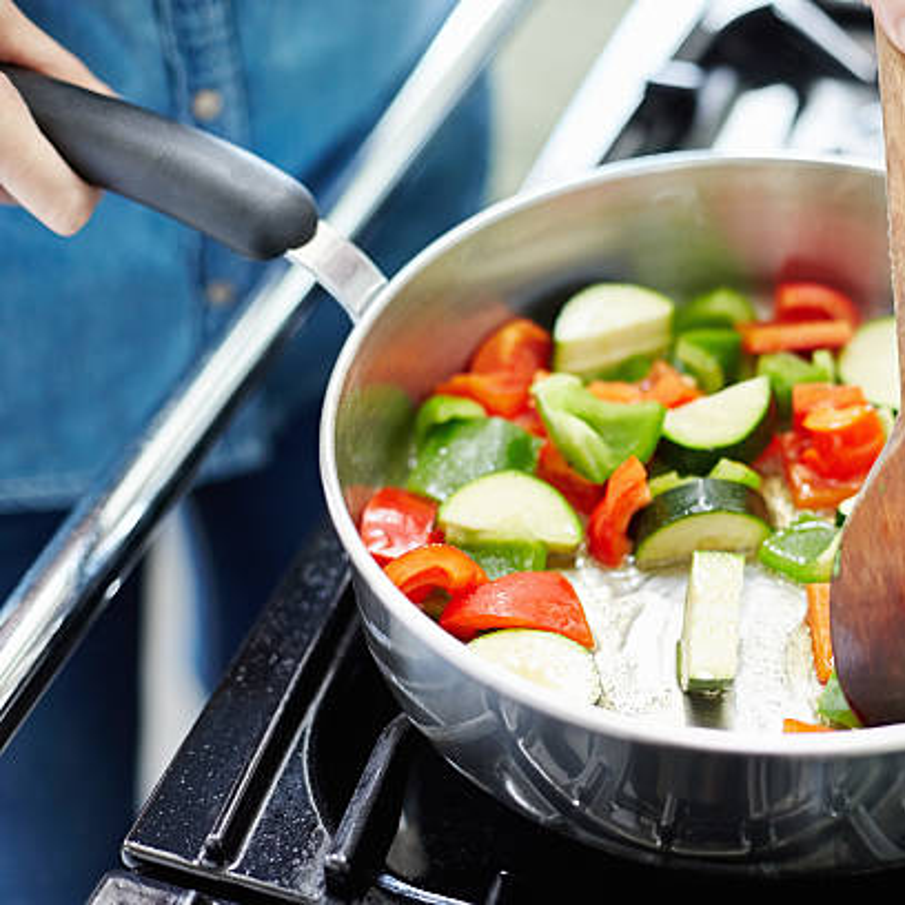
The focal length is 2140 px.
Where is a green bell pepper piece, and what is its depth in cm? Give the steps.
Position in the image: (469, 455)
Endpoints: (407, 478), (540, 440)
Size in pixels = √((540 − 407)² + (478 − 440)²) = 138 px
Actual size ≈ 4.6 cm
Depth = focal length × actual size ÷ size in pixels = 2140 × 4.6 ÷ 138 = 71.3 cm
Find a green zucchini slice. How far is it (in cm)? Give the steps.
Position in the image: (710, 622)
Endpoints: (704, 693), (719, 551)
Size in pixels = √((719 − 704)² + (693 − 551)²) = 143 px
Actual size ≈ 4.3 cm
Depth = focal length × actual size ÷ size in pixels = 2140 × 4.3 ÷ 143 = 64.3 cm
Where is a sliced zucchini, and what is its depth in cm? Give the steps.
Position in the image: (511, 513)
Endpoints: (440, 506), (577, 520)
Size in pixels = √((577 − 440)² + (520 − 506)²) = 138 px
Actual size ≈ 4.5 cm
Depth = focal length × actual size ÷ size in pixels = 2140 × 4.5 ÷ 138 = 69.8 cm
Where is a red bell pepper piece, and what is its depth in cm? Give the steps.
Position in the image: (520, 608)
Endpoints: (444, 611), (582, 606)
Size in pixels = √((582 − 444)² + (611 − 606)²) = 138 px
Actual size ≈ 4.2 cm
Depth = focal length × actual size ÷ size in pixels = 2140 × 4.2 ÷ 138 = 65.1 cm
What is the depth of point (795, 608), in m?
0.678
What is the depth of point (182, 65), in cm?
84.3
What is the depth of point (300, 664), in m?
0.655
